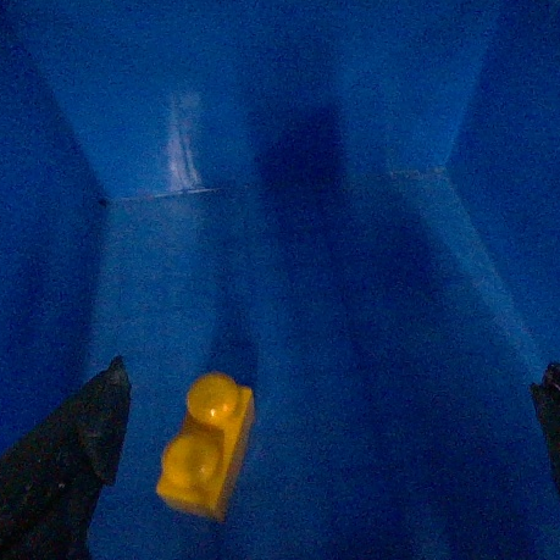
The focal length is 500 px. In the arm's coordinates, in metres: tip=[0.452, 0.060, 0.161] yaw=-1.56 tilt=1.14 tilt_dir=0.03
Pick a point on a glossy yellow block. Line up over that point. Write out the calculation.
Glossy yellow block: at (203, 459)
Where the gripper would land: (323, 531)
Offset right in the image ≈ -0.057 m
Offset up in the image ≈ 0.026 m
Image right, in the arm's axes = (cos(yaw), sin(yaw)) = (cos(-1.56), sin(-1.56)) = (0.011, -1.000)
Image up, in the arm's axes = (-sin(yaw), cos(yaw)) = (1.000, 0.011)
Move = offset right × image right + offset up × image up = -0.057 × (0.011, -1.000) + 0.026 × (1.000, 0.011) = (0.025, 0.057) m
Target = tip + move = (0.452, 0.060) + (0.025, 0.057) = (0.477, 0.117) m
Distance to move = √(0.025² + 0.057²) = 0.062 m
Lined up to begin with (within 0.02 m)? 0.062 ≥ 0.02, so no
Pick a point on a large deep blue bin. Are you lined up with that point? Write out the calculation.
Large deep blue bin: at (370, 197)
Where the gripper would land: (323, 531)
Offset right in the image ≈ 0.055 m
Offset up in the image ≈ 0.260 m
Image right, in the arm's axes = (cos(yaw), sin(yaw)) = (cos(-1.56), sin(-1.56)) = (0.011, -1.000)
Image up, in the arm's axes = (-sin(yaw), cos(yaw)) = (1.000, 0.011)
Move = offset right × image right + offset up × image up = 0.055 × (0.011, -1.000) + 0.260 × (1.000, 0.011) = (0.261, -0.052) m
Target = tip + move = (0.452, 0.060) + (0.261, -0.052) = (0.713, 0.008) m
Distance to move = √(0.261² + (-0.052)²) = 0.266 m
Lined up (within 0.02 m)? 0.266 ≥ 0.02, so no
